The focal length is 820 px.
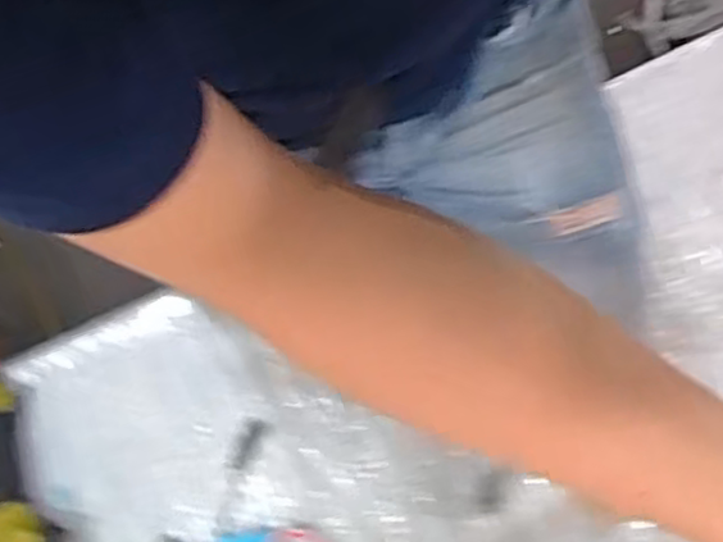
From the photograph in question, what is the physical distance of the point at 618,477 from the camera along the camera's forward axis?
261 mm

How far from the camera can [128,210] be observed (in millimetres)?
265

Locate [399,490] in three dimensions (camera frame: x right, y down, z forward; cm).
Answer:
(3.0, 18.7, 69.7)

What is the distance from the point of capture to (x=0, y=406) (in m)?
0.679

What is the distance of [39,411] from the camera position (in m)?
0.691

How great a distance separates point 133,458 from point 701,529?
0.537 metres

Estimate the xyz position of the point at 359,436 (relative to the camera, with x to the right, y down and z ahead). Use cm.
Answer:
(-0.4, 14.4, 70.8)

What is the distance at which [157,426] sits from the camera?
70.0cm

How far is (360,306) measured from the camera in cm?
28.4

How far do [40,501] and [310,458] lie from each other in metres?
0.226

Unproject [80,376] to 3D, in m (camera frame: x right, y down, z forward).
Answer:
(-0.247, 0.092, 0.700)

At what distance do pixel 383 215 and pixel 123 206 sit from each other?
0.099m

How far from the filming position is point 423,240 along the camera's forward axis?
0.308m

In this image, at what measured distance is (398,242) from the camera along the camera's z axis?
30.4cm

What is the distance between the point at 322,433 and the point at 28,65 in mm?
513

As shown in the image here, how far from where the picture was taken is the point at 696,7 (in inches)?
36.21

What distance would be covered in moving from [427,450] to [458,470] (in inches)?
1.23
